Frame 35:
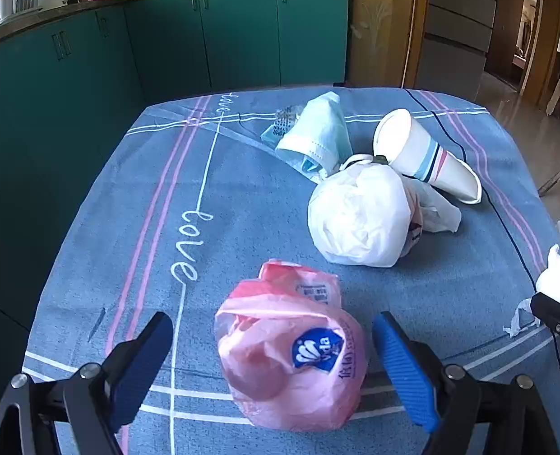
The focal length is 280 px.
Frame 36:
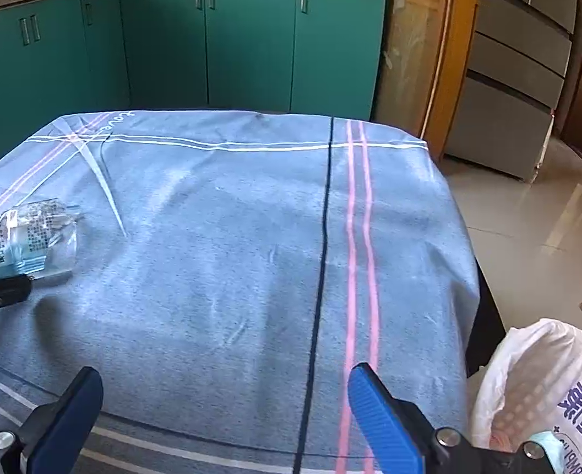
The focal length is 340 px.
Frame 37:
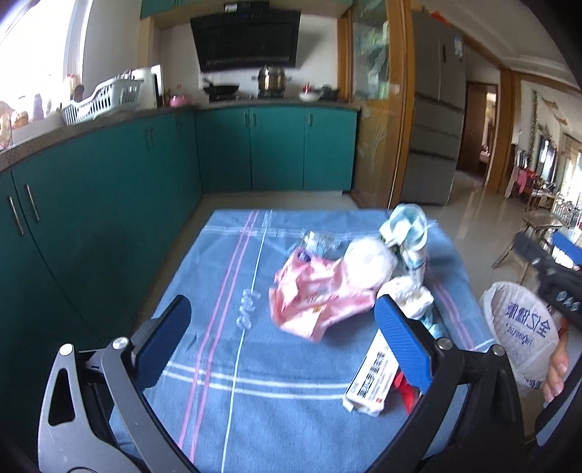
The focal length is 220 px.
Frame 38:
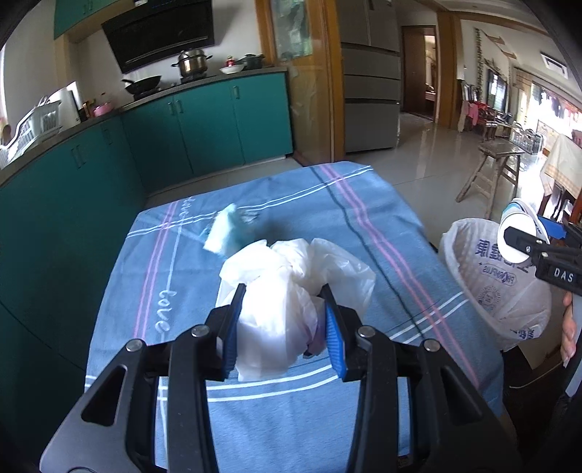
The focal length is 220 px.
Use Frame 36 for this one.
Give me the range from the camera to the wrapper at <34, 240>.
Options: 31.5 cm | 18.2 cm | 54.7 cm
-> 18.2 cm
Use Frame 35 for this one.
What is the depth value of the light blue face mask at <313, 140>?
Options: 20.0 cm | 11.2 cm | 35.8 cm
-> 20.0 cm
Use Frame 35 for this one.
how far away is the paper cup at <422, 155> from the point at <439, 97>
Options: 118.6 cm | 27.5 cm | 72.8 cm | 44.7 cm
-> 27.5 cm
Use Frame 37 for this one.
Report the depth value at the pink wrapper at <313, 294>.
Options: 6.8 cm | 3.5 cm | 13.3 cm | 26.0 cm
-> 26.0 cm
